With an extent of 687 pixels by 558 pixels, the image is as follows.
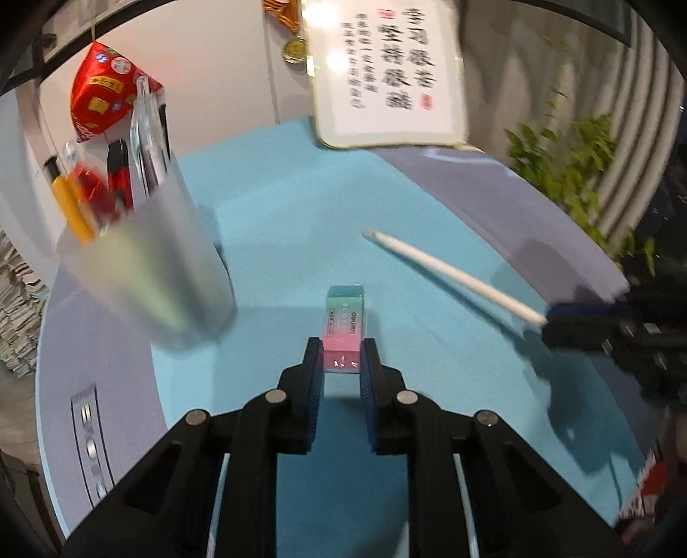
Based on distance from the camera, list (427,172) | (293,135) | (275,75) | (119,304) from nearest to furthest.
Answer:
(119,304) < (427,172) < (293,135) < (275,75)

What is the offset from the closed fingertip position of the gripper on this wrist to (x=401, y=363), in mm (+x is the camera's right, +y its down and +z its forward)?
(30, 9, 1)

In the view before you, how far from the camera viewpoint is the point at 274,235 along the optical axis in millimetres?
192

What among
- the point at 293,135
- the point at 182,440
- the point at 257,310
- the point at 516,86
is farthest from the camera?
the point at 516,86

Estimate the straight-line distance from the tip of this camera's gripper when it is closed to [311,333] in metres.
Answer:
0.02

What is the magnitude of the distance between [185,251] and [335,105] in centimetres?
24.4

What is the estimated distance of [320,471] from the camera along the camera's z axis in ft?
0.32

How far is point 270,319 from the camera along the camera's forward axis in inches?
5.89

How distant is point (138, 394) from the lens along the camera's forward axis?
11.4cm

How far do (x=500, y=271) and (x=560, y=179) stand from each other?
1.708ft

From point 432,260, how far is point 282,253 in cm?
10.1

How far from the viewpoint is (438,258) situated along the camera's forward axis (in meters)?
0.18

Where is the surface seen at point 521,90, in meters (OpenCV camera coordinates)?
(0.496, -0.533, 0.468)

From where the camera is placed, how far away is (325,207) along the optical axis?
0.690ft

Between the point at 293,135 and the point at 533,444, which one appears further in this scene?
the point at 293,135

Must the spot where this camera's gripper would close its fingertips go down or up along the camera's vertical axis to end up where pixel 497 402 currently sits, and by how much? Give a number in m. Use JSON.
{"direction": "down", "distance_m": 0.031}

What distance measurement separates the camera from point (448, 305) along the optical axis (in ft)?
0.50

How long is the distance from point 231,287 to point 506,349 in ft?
0.58

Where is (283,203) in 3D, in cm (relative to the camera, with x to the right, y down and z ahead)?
(-5.3, -6.6, 21.5)

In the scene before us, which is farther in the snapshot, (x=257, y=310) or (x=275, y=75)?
(x=275, y=75)

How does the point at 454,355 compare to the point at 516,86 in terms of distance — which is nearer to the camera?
the point at 454,355

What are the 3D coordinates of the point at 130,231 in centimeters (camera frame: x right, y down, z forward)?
(-7.5, -1.7, 6.9)

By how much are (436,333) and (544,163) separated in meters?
0.46

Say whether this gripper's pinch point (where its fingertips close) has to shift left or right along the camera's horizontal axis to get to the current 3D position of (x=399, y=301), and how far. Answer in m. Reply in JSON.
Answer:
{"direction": "right", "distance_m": 0.033}

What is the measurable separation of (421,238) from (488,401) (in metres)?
0.12

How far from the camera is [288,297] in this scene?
15.9cm

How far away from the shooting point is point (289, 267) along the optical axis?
0.567 feet
